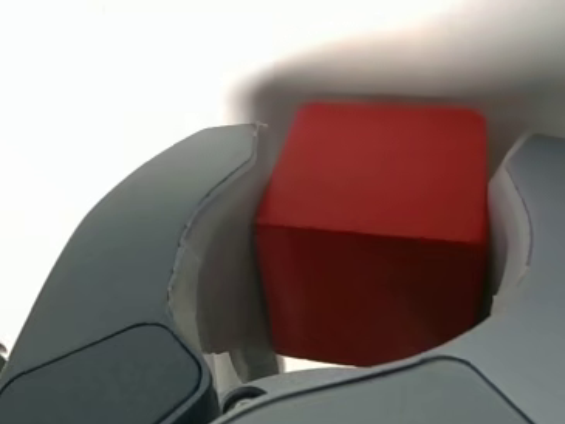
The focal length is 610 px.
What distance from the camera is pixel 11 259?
21.8cm

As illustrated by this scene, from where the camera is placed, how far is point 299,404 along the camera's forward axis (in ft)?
0.202

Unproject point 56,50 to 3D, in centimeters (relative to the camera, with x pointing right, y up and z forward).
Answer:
(-5.8, 4.1, 15.1)

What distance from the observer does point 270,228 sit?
10.5 centimetres

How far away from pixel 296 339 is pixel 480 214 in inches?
1.72

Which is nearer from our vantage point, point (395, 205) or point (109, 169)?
point (395, 205)

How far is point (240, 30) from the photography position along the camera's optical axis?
13.5cm

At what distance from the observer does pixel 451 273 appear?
0.100 metres

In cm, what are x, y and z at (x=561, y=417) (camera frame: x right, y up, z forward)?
(2.6, -1.9, 5.8)

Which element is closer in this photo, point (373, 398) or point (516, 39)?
point (373, 398)

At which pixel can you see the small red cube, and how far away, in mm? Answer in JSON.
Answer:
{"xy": [373, 223], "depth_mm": 102}

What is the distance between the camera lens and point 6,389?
71mm

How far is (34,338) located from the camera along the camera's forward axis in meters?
0.077

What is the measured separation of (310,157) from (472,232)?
0.034 meters

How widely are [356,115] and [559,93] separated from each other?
0.142ft

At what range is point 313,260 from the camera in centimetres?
10.7

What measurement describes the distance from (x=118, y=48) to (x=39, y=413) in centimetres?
10.2

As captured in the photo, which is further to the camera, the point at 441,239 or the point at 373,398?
the point at 441,239
